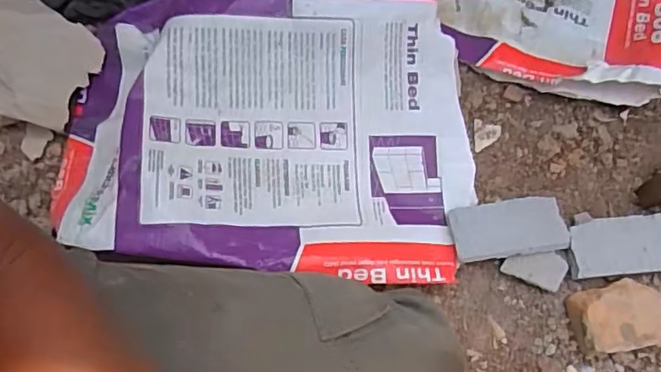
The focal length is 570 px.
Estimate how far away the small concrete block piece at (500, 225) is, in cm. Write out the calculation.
Edges: (451, 237), (563, 220)
Physical span ~ 14.6 cm
Span in pixels = sqrt((563 - 451)**2 + (237 - 220)**2) = 113 px
Distance = focal length * physical span / span in pixels = 570 * 14.6 / 113 = 73.6 cm
